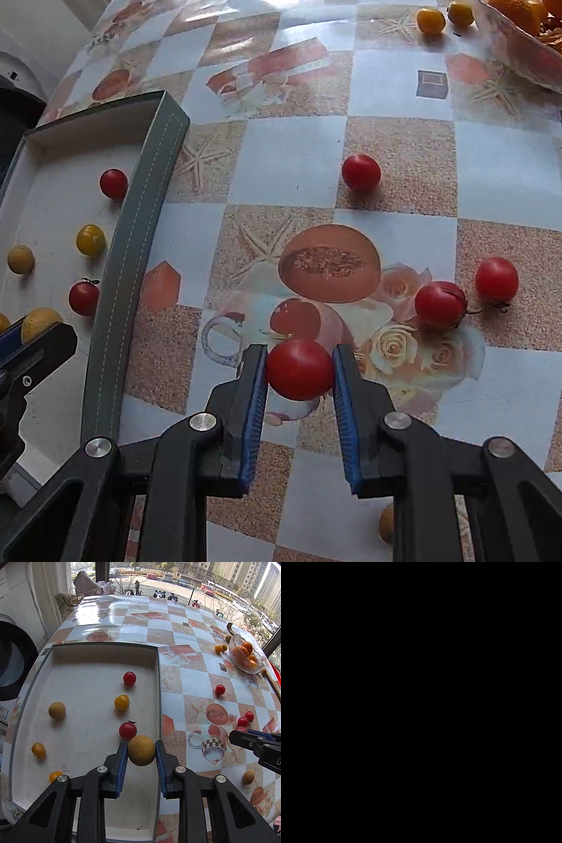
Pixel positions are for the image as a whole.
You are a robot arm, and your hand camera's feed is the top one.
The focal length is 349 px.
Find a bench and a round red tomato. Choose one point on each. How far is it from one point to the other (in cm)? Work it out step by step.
Bench: pixel (504, 199), depth ≈ 16.1 cm
Round red tomato: pixel (299, 370), depth ≈ 10.5 cm
Offset across the image ≈ 13.0 cm
Depth offset = 16.1 - 10.5 = 5.6 cm
Straight-line distance = sqrt(offset across the image^2 + depth offset^2) = sqrt(13.0^2 + 5.6^2) = 14.2 cm
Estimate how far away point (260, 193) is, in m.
0.200
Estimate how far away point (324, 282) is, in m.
0.177
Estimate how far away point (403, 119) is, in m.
0.188
